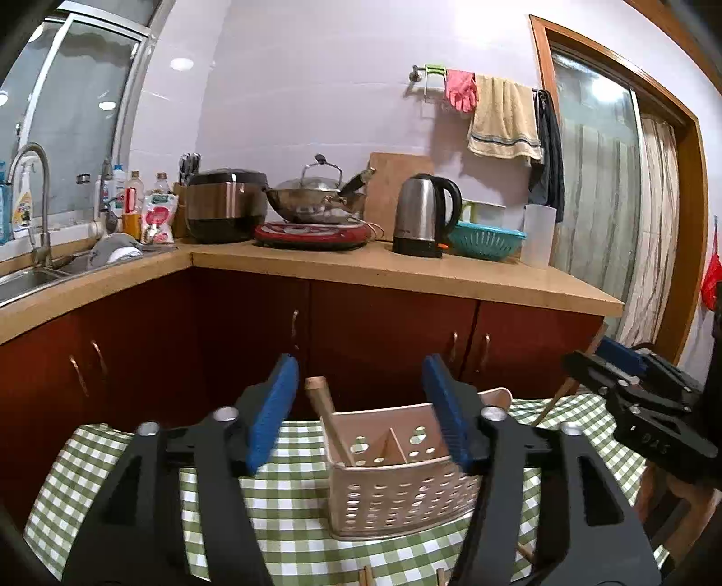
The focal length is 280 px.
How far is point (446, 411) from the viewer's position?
0.281 feet

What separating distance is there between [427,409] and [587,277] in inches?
61.24

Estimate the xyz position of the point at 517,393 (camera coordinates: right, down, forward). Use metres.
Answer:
(0.388, 0.255, 0.582)

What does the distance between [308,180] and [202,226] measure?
1.162 feet

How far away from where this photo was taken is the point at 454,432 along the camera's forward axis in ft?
0.251

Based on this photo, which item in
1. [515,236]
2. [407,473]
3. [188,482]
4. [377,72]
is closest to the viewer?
[407,473]

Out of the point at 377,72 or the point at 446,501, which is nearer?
the point at 446,501

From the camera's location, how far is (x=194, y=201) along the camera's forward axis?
2.312ft

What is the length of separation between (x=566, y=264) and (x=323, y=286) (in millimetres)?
1334

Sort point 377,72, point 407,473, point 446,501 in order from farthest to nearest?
point 377,72 → point 446,501 → point 407,473

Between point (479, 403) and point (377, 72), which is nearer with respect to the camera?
point (479, 403)

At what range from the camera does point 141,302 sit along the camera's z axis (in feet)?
1.593

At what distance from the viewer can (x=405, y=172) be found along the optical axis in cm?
98.8

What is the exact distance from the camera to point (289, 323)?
0.638m

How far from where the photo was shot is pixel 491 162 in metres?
0.935

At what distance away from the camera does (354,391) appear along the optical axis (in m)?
0.652

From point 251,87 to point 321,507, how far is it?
5.060ft

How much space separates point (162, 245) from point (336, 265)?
1.956 ft

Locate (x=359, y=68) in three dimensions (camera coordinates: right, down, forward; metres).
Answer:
(-0.009, -0.963, 0.918)

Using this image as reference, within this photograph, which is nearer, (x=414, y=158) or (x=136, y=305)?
(x=136, y=305)

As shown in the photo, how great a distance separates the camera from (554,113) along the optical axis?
0.743 meters

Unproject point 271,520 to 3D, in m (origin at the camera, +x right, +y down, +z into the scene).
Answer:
(-0.096, 0.244, 0.209)

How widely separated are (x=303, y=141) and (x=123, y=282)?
922mm
